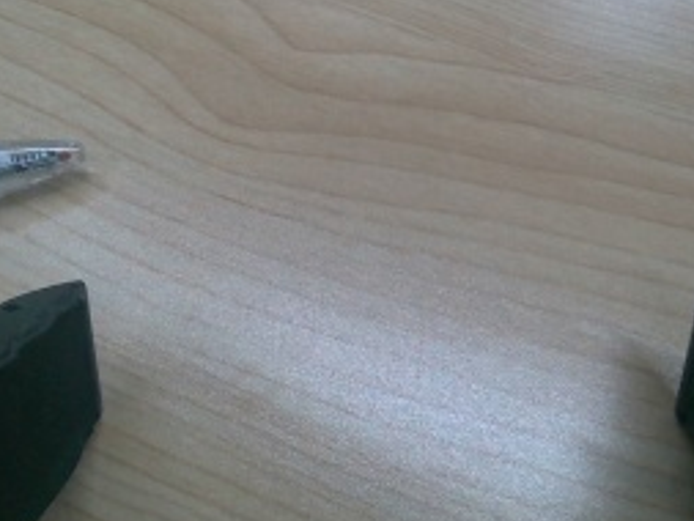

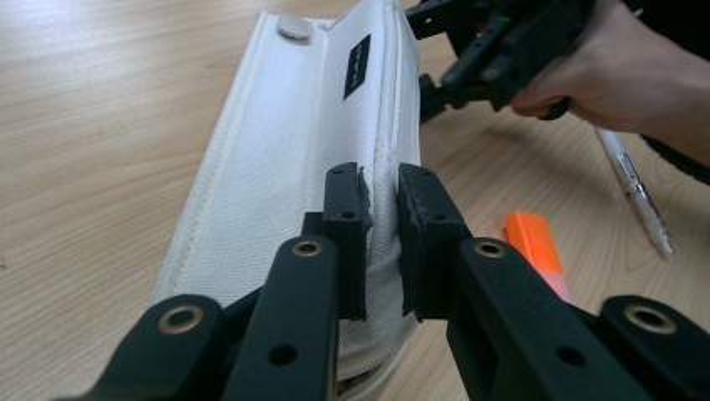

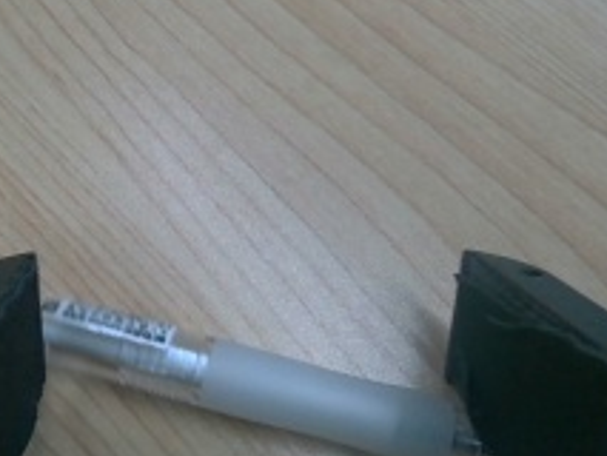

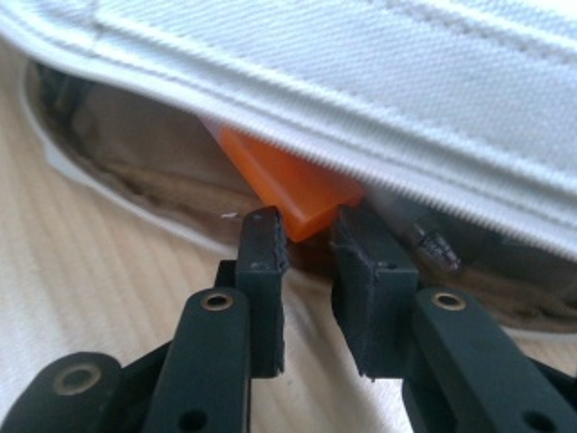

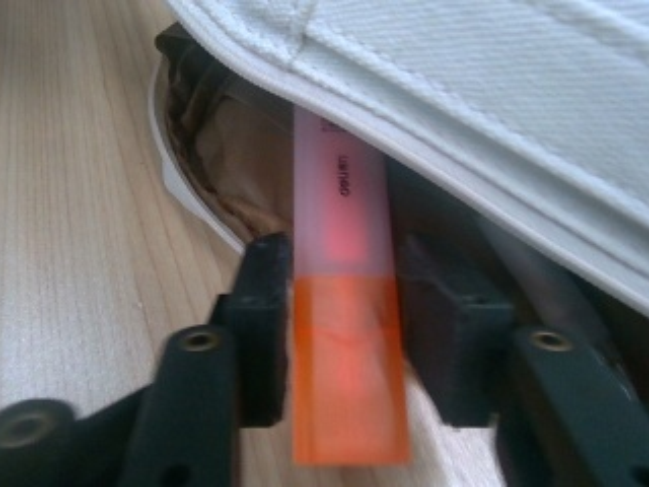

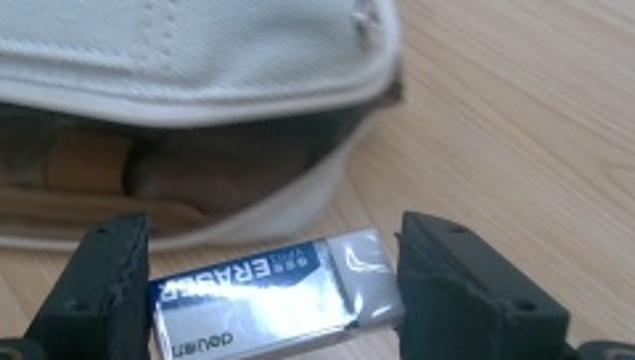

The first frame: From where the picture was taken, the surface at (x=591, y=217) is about 114 millimetres away.
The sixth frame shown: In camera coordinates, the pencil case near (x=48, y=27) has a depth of 117 millimetres.
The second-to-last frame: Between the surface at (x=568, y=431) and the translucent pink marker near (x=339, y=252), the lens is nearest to the surface at (x=568, y=431).
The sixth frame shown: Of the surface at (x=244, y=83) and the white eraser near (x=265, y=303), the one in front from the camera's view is the white eraser near (x=265, y=303).
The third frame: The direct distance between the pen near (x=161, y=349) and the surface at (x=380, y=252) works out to 46 millimetres.
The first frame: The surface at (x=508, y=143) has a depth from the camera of 122 millimetres.
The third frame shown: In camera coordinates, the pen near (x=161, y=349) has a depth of 100 millimetres.
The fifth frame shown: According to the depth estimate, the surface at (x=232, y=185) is 132 millimetres from the camera.
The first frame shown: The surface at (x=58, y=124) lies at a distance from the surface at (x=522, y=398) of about 106 millimetres.
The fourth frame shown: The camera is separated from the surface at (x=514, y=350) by 58 millimetres.
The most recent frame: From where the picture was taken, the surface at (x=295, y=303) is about 87 millimetres away.
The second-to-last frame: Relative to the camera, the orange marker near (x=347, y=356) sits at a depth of 82 millimetres.
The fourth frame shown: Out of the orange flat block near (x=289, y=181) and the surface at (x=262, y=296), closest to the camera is the surface at (x=262, y=296).
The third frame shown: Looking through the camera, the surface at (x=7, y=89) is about 136 millimetres away.
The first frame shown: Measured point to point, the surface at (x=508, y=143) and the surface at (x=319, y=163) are 39 millimetres apart.
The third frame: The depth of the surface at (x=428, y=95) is 141 millimetres.
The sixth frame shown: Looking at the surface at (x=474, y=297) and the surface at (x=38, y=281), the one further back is the surface at (x=38, y=281).
